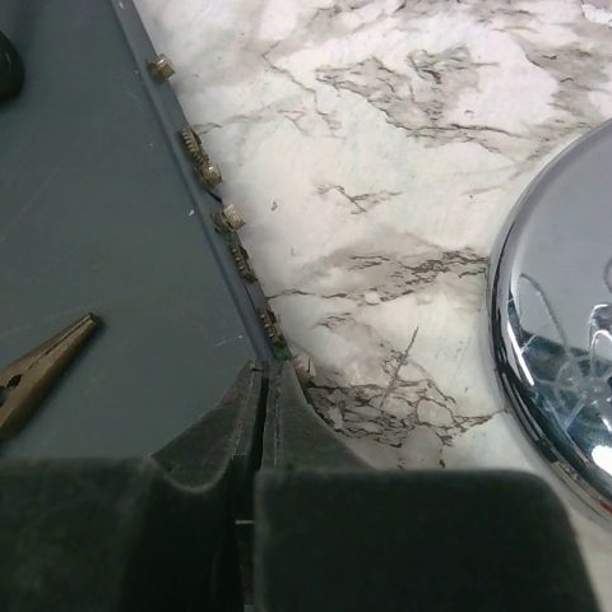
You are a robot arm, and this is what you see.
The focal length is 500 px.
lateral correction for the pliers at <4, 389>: Left.
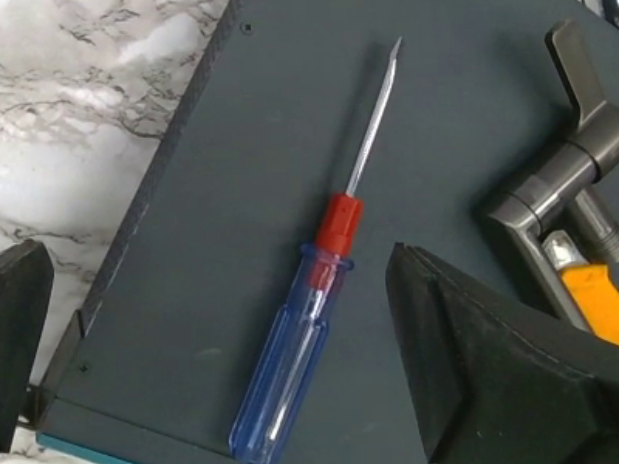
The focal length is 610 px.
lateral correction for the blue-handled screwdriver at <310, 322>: Right.
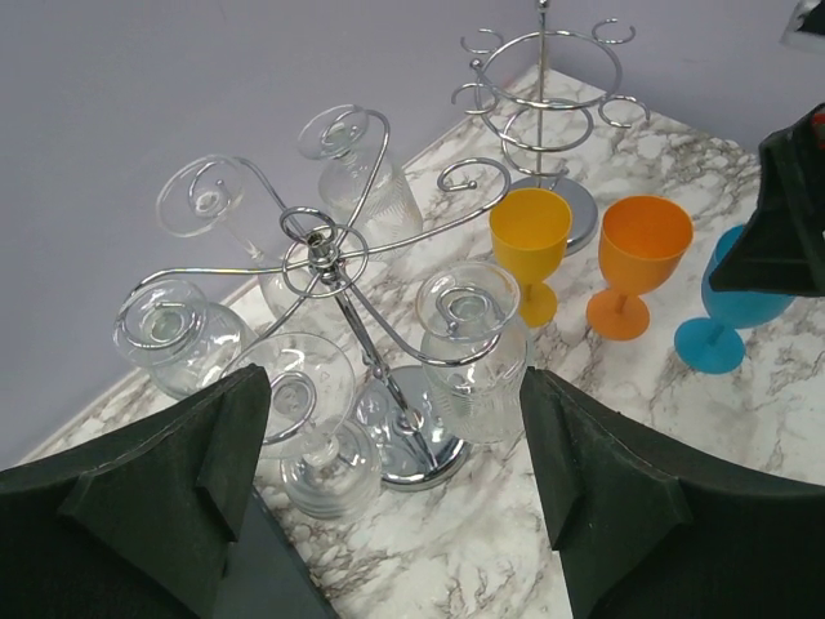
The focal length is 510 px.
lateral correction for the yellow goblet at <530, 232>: Right.
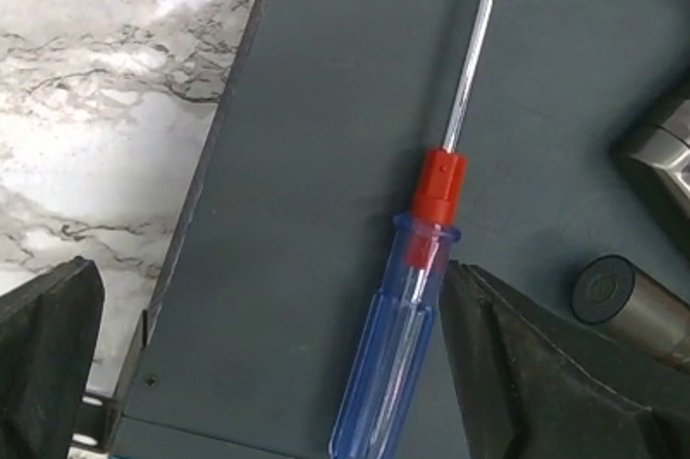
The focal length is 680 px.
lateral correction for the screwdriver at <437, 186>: Right.
